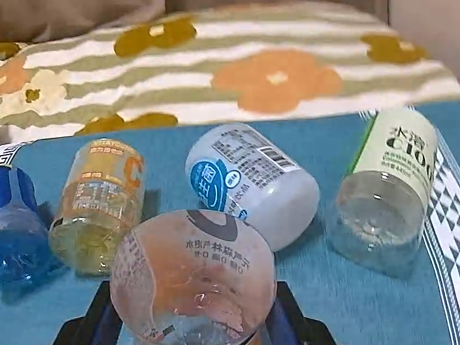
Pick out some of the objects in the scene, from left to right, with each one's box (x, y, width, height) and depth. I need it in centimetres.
1. yellow plastic bottle: [49, 138, 95, 137], 20.8 cm
2. white plastic bottle: [185, 123, 134, 129], 20.0 cm
3. white plastic bottle: [326, 108, 111, 168], 18.5 cm

